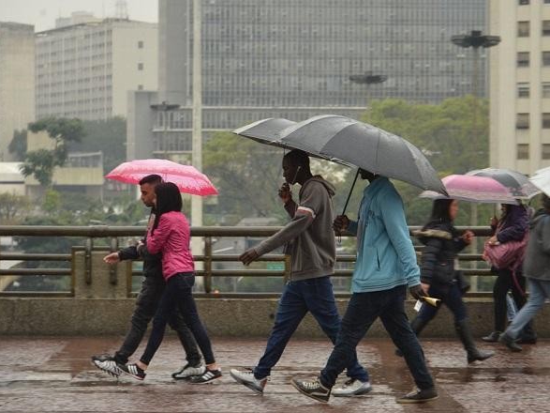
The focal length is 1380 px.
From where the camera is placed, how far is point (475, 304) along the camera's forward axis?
13.1m

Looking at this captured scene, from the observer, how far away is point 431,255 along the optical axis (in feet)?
36.4

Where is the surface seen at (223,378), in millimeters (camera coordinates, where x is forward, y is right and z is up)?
(10533, -392, -1309)

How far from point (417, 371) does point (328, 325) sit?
0.75 metres

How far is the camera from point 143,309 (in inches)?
407

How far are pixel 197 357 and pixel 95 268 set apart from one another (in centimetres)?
297

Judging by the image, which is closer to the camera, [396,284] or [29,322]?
[396,284]

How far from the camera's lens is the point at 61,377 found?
10.5m

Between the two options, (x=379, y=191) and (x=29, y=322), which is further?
(x=29, y=322)

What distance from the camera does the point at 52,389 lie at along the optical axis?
9946 millimetres

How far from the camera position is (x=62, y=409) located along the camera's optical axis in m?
9.12

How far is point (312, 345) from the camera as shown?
12.6 metres

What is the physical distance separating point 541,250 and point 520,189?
3.35 ft

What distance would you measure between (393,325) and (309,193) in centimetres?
105

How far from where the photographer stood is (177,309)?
10645 millimetres

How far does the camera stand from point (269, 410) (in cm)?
922

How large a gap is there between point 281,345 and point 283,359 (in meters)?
2.02

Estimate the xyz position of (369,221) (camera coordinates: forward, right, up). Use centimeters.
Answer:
(918, 63, -10)

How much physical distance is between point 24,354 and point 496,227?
4.39 metres

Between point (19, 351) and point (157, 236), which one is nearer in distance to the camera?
point (157, 236)

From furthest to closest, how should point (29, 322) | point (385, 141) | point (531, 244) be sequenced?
point (29, 322) > point (531, 244) > point (385, 141)

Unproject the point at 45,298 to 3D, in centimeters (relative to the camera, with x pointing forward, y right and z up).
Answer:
(1319, -219, -88)

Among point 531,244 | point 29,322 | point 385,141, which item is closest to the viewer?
point 385,141
